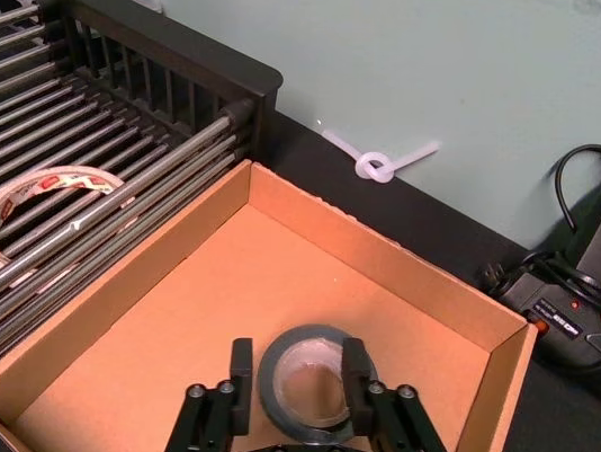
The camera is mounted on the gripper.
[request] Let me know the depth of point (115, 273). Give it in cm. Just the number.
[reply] 22.6
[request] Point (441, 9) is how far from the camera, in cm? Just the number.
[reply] 26.9
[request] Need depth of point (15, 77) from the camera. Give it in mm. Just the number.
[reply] 338
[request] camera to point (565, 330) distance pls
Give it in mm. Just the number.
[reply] 253
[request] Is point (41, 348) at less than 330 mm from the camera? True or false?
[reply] True.
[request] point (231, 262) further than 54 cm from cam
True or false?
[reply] False.
